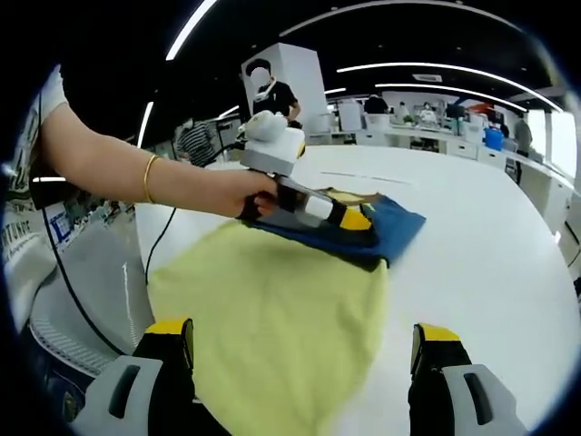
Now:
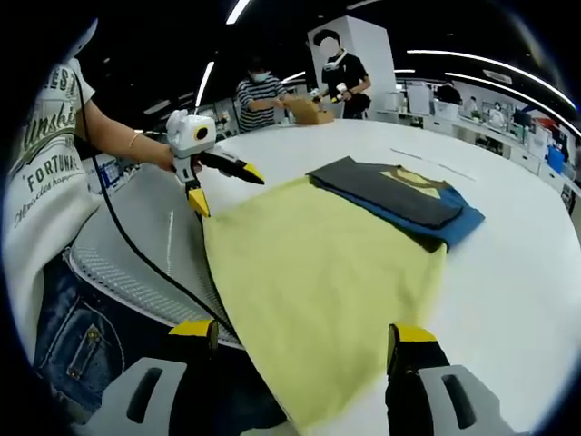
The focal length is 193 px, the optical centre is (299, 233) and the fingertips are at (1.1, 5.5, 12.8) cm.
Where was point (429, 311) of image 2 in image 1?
[377, 333]
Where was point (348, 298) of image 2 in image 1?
[289, 338]
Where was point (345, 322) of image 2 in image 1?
[291, 364]
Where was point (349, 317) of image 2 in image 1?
[293, 358]
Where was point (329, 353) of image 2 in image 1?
[282, 397]
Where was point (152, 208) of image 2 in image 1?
[102, 267]
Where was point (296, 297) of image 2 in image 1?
[240, 346]
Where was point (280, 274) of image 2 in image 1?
[222, 325]
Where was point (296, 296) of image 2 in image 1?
[240, 345]
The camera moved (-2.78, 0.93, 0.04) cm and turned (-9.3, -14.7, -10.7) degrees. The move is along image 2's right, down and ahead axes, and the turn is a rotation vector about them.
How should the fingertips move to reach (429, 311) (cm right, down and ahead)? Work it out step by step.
Same point in image 1: (377, 333)
Lens distortion: too large to triangulate
Depth by eye ~ 13.9 cm
Right of the camera ~ 12.1 cm
Down from the camera ~ 7.2 cm
From the fingertips = (right, down, depth) - fingertips = (12.1, 7.2, 13.9) - (1.1, 5.5, 12.8) = (11.0, 1.7, 1.1) cm
Between the fingers? no
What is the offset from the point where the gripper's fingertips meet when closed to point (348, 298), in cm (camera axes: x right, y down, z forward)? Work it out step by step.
Same point in image 1: (289, 338)
Lens distortion: too large to triangulate
Depth by eye ~ 17.1 cm
Right of the camera ~ 4.6 cm
Down from the camera ~ 6.1 cm
From the fingertips = (right, down, depth) - fingertips = (4.6, 6.1, 17.1) - (1.1, 5.5, 12.8) = (3.5, 0.6, 4.3) cm
Between the fingers? no
